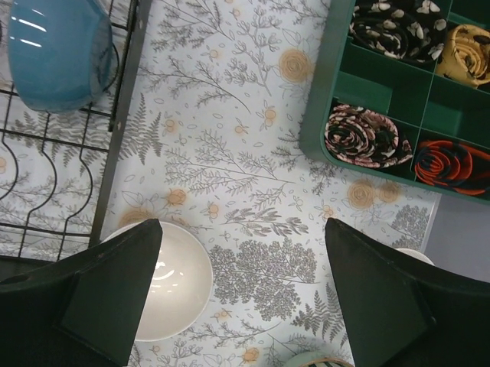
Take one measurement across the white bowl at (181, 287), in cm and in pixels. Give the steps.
Actual size ≈ 10.4 cm
Edges: (168, 336), (190, 234)
Size in pixels = √((190 − 168)² + (336 − 234)²) = 104 px
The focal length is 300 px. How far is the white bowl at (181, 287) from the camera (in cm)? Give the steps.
Distance = focal length × actual size / size in pixels = 300 × 10.4 / 104 = 30.0 cm
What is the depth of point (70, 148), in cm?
32.0
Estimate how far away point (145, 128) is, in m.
0.333
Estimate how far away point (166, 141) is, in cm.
33.8
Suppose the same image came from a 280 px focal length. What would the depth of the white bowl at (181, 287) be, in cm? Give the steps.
Distance = focal length × actual size / size in pixels = 280 × 10.4 / 104 = 28.0 cm
